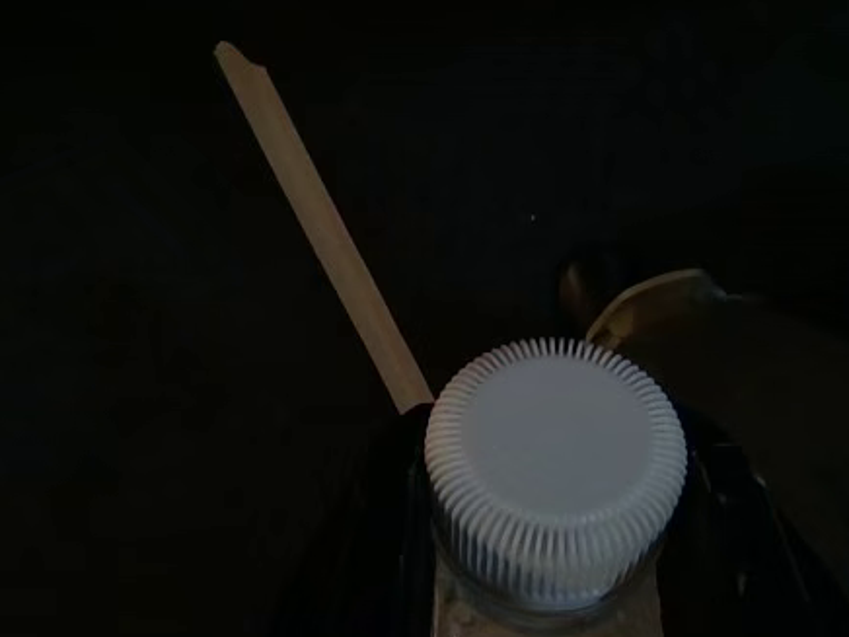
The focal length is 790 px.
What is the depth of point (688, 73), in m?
0.559
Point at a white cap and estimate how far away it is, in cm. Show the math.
Position in the image: (555, 450)
Edge pixels: (475, 577), (622, 357)
Apparent size = sqrt((622 - 475)^2 + (577 - 357)^2) = 265 px
Actual size: about 3.0 cm
Depth = focal length * actual size / apparent size = 790 * 3.0 / 265 = 8.9 cm
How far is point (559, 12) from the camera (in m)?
0.553
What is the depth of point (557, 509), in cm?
7.8
